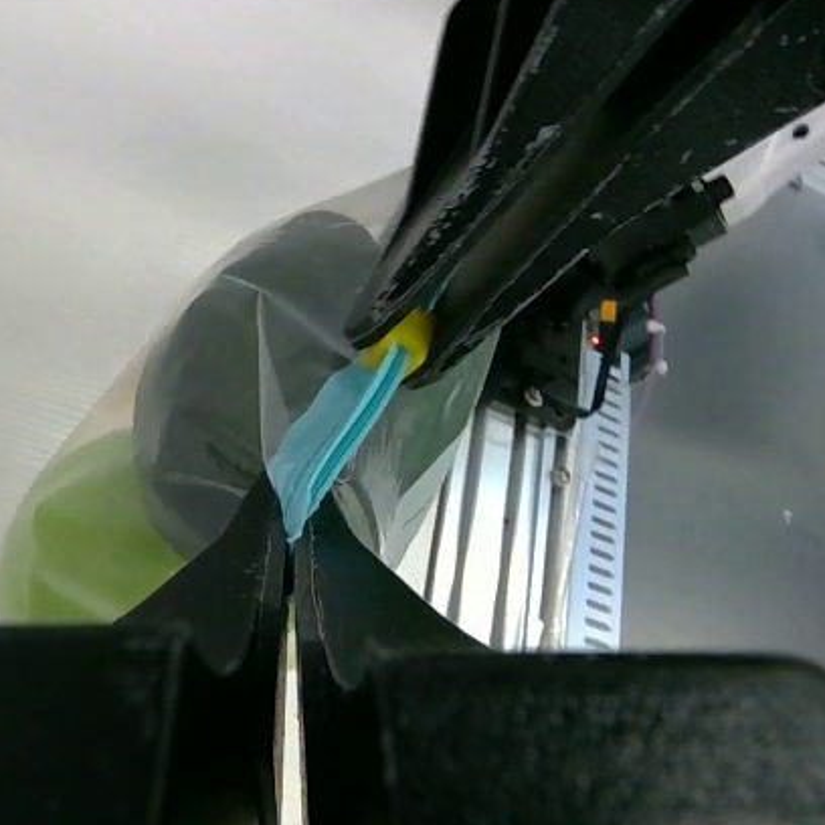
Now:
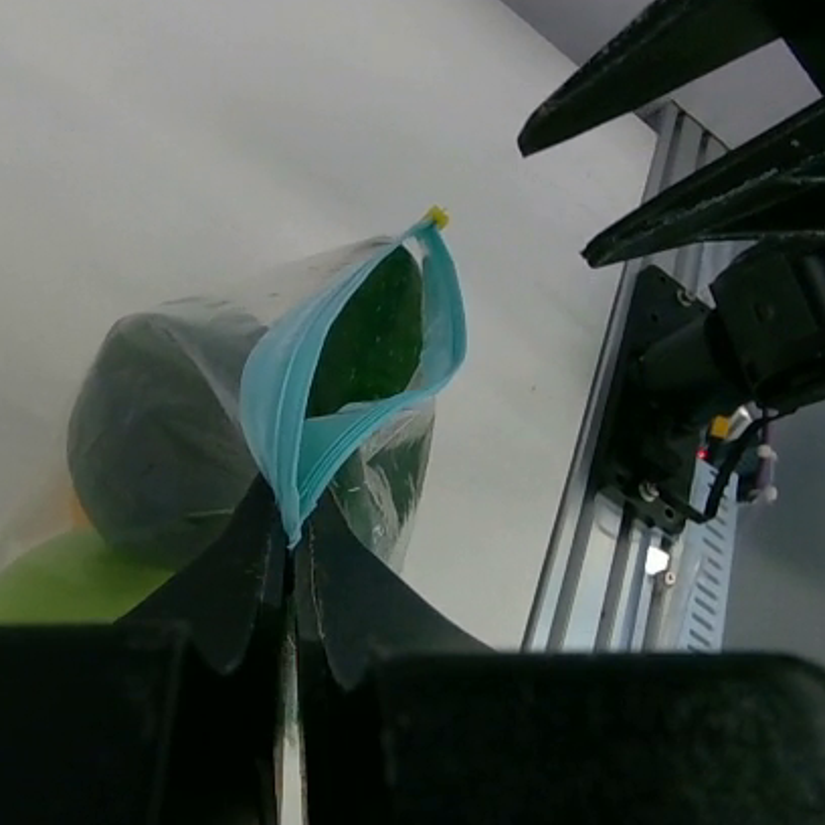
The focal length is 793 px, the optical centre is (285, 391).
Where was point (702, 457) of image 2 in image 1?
[591, 346]
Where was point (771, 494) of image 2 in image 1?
[662, 368]
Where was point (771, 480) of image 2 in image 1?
[661, 353]
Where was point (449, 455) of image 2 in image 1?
hidden
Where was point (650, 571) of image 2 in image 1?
[547, 470]
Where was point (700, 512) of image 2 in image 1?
[587, 408]
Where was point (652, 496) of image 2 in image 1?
[538, 401]
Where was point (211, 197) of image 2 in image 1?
[54, 206]
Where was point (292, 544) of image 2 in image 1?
on the gripper
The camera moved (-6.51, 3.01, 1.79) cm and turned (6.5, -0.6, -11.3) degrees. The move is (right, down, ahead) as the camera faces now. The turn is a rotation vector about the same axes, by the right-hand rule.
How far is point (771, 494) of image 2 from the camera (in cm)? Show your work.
In image 1: (662, 368)
Lens distortion: small
Corrected for the turn = (662, 368) rotated by (-6.5, 0.6, 11.3) degrees = (664, 534)
Shift in x = 664 - 771 = -107 px
Pixels from centre = 664 - 285 = 379 px
Depth = (focal length · move right - pixels from centre · move ahead) / shift = (793 · (-6.51) - 379 · 1.79) / (-107) = (-5162.43 - 678.41) / (-107) = -5840.84 / (-107) = 54.6 cm
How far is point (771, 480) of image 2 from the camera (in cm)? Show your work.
In image 1: (661, 353)
Lens distortion: small
Corrected for the turn = (661, 353) rotated by (-6.5, 0.6, 11.3) degrees = (665, 519)
Shift in x = 665 - 771 = -106 px
Pixels from centre = 665 - 285 = 380 px
Depth = (focal length · move right - pixels from centre · move ahead) / shift = (793 · (-6.51) - 380 · 1.79) / (-106) = (-5162.43 - 680.2) / (-106) = -5842.63 / (-106) = 55.1 cm
